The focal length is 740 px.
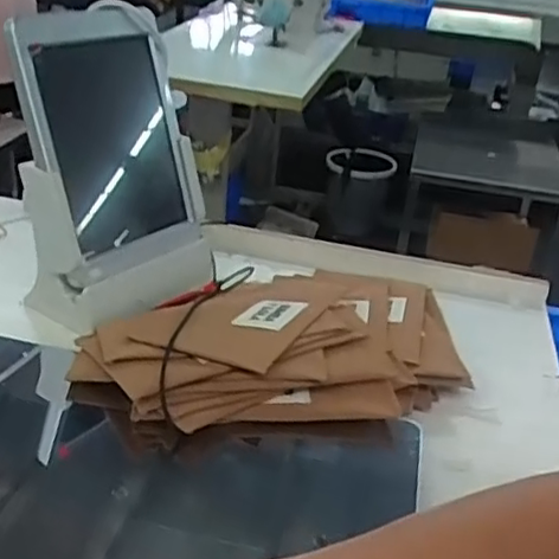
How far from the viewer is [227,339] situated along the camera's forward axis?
544 mm

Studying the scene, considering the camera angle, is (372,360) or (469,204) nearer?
(372,360)

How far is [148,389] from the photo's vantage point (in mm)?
476

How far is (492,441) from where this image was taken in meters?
0.54

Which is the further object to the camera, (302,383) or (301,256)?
(301,256)

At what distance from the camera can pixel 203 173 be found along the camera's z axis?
2.10 metres

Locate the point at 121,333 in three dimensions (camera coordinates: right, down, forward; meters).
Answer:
(-0.115, 0.039, 0.535)

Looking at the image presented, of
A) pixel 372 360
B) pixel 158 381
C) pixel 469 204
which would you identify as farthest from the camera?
pixel 469 204

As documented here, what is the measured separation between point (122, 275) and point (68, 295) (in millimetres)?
47

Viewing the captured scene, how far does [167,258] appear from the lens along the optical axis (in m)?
0.66

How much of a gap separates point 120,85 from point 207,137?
1.43 meters

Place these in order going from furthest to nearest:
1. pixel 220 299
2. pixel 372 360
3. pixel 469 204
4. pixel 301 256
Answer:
pixel 469 204, pixel 301 256, pixel 220 299, pixel 372 360

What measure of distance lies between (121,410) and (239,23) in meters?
2.41

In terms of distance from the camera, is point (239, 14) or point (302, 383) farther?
point (239, 14)

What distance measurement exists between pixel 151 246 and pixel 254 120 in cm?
207.9

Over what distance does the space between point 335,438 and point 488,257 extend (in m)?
1.77

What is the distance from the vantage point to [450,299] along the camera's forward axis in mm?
713

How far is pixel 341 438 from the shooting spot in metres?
0.50

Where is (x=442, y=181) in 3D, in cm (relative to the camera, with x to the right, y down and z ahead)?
(46.1, -27.7, 209.0)

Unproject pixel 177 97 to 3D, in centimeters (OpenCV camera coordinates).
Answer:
(-9.3, -16.6, 66.8)

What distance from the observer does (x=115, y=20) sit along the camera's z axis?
0.61 meters

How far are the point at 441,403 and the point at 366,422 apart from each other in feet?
0.30

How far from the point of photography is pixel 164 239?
65.9 centimetres
